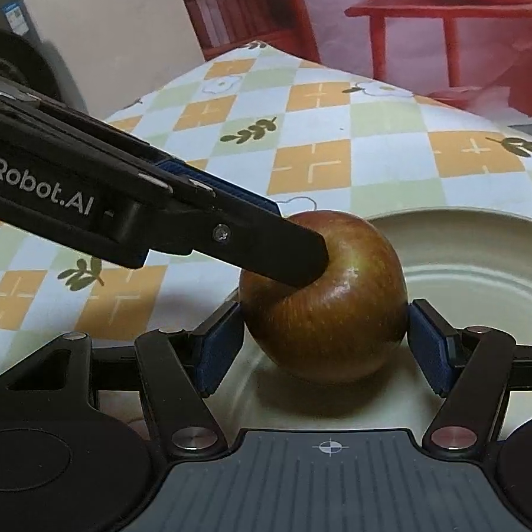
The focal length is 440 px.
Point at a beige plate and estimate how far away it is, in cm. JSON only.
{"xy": [521, 276], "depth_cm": 17.8}
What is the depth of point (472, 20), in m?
0.663
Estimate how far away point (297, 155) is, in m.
0.312
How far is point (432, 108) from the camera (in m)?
0.338
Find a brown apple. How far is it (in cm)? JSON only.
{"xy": [337, 329], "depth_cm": 12.4}
